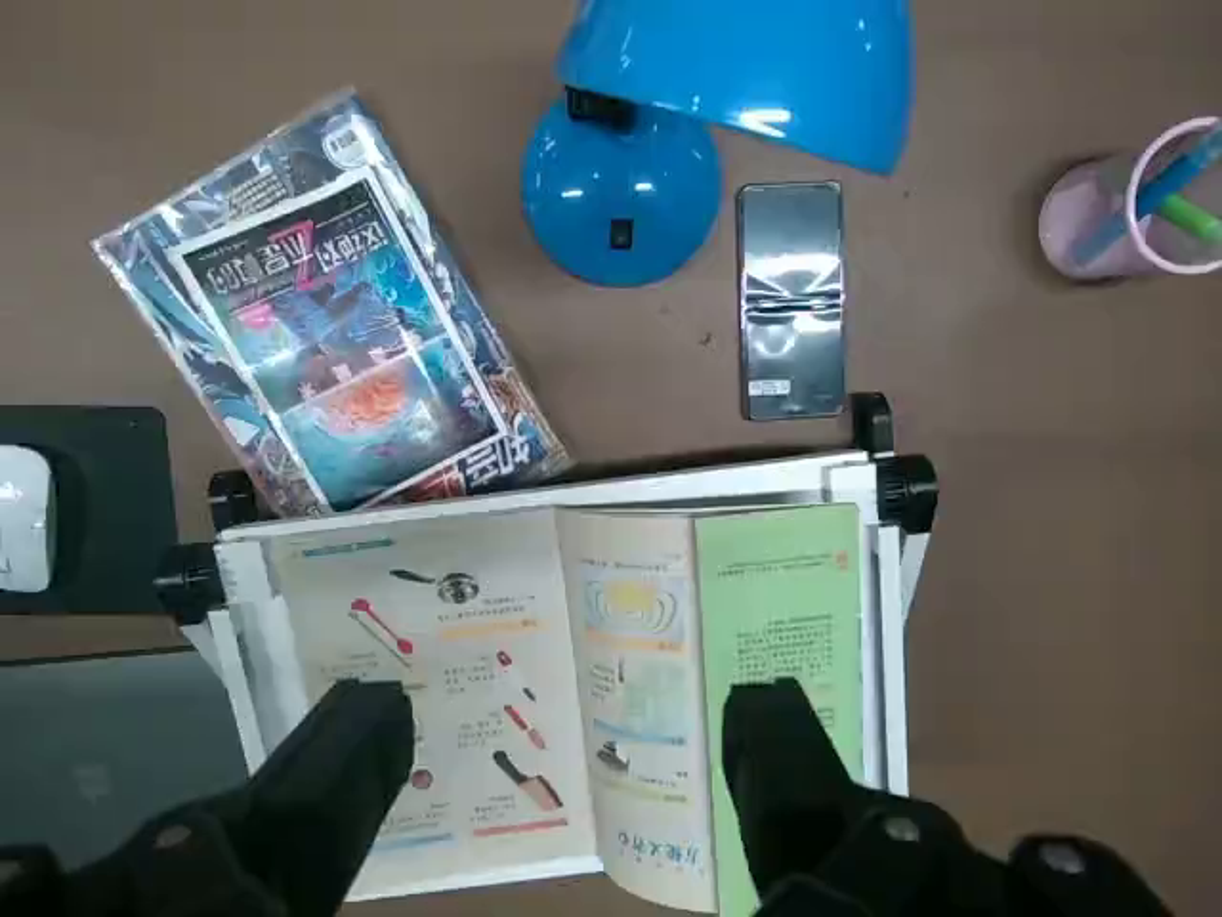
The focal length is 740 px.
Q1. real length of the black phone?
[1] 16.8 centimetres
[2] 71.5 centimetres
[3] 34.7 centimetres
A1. [1]

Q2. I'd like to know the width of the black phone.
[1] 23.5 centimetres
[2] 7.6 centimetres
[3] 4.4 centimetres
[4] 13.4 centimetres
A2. [2]

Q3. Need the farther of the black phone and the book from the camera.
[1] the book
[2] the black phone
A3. [2]

